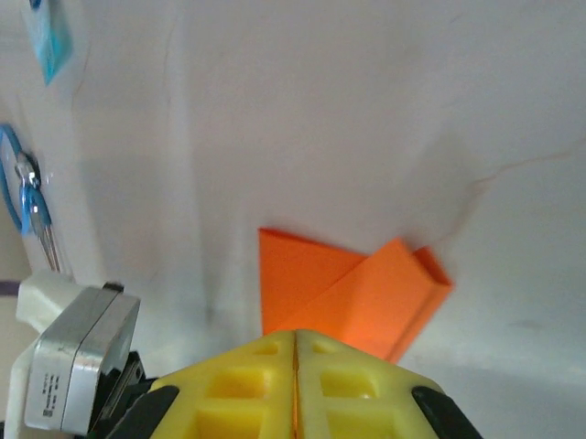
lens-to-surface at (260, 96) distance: 15 centimeters
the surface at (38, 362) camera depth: 12 centimeters
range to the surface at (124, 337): 15 centimeters
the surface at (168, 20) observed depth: 18 centimeters
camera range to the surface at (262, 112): 15 centimeters
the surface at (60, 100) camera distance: 32 centimeters
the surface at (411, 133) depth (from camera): 11 centimeters
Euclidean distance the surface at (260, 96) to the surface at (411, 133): 7 centimeters
